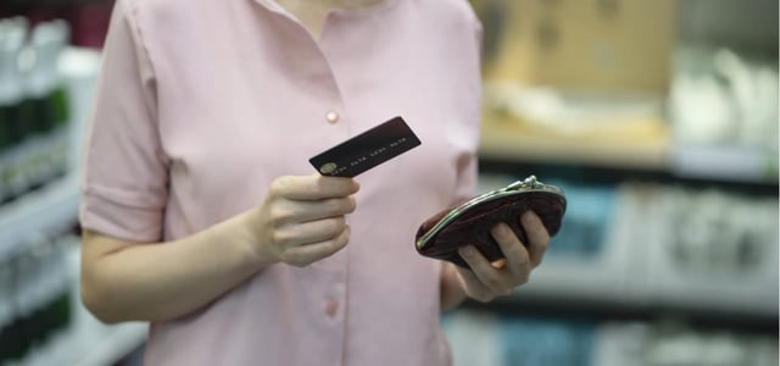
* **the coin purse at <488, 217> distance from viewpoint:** 5 feet.
